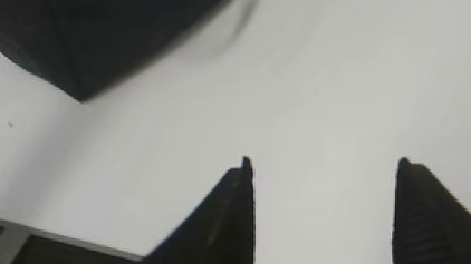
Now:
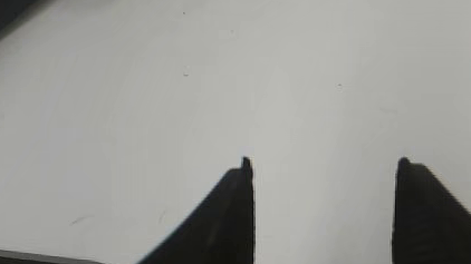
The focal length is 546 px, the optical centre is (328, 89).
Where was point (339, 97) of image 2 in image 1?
[398, 157]
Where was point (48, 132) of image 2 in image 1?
[158, 158]
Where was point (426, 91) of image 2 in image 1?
out of view
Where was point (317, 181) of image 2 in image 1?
[372, 226]
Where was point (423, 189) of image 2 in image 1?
on the gripper
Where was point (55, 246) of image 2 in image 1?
hidden
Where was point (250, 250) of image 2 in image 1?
on the gripper
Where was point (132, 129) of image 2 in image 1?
[224, 164]
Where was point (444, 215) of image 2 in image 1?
on the gripper
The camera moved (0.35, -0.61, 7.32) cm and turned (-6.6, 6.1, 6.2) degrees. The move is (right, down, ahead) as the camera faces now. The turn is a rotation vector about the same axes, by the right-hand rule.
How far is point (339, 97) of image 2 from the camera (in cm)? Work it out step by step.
Match in image 1: (398, 157)
Lens distortion: small
Without the rotation = (398, 157) rotated by (6.6, -6.1, -6.2) degrees = (343, 89)
Shift in y = 89 − 97 = -8 px, too small to triangulate
Depth ≈ 39.8 cm
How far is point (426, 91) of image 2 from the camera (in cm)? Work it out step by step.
Match in image 1: out of view, so can't triangulate
Depth ≈ 40.0 cm
